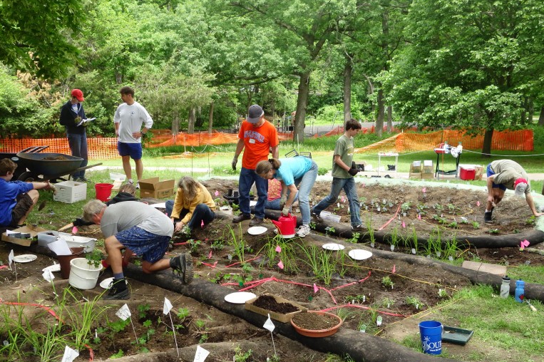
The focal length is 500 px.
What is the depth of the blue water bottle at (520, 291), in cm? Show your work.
Opposite edges: (520, 279), (519, 302)
Actual size ≈ 21.1 cm
Apparent size = sqrt((520 - 519)^2 + (302 - 279)^2) = 23 px
Depth = focal length * actual size / apparent size = 500 * 21.1 / 23 = 458.7 cm
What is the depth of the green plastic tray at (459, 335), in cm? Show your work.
Opposite edges: (442, 332), (472, 337)
Actual size ≈ 23.8 cm
Apparent size = sqrt((472 - 442)^2 + (337 - 332)^2) = 30 px
Depth = focal length * actual size / apparent size = 500 * 23.8 / 30 = 396.7 cm
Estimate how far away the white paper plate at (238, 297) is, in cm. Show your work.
Opposite edges: (224, 297), (256, 297)
Actual size ≈ 27.8 cm
Apparent size = 256 - 224 = 32 px
Depth = focal length * actual size / apparent size = 500 * 27.8 / 32 = 434.4 cm
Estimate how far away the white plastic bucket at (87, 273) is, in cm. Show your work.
Opposite edges: (69, 269), (102, 269)
Actual size ≈ 30.4 cm
Apparent size = 102 - 69 = 33 px
Depth = focal length * actual size / apparent size = 500 * 30.4 / 33 = 460.6 cm
